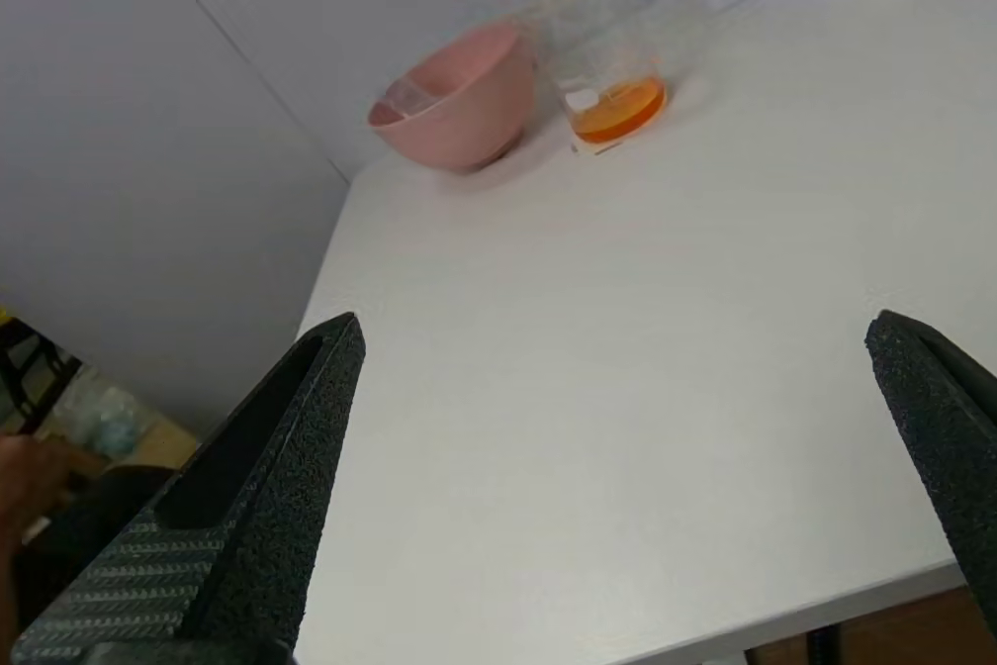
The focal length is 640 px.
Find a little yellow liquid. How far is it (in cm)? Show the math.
Position in the image: (630, 102)
Endpoints: (577, 135), (663, 84)
Apparent span = sqrt((663 - 577)^2 + (135 - 84)^2) = 100 px
Physical span ≈ 7.0 cm
Depth = focal length * physical span / apparent span = 640 * 7.0 / 100 = 44.8 cm
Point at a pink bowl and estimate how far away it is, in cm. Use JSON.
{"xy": [459, 135], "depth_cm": 49.6}
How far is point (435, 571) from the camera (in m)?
0.278
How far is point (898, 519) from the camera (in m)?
0.202
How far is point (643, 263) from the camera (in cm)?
35.1
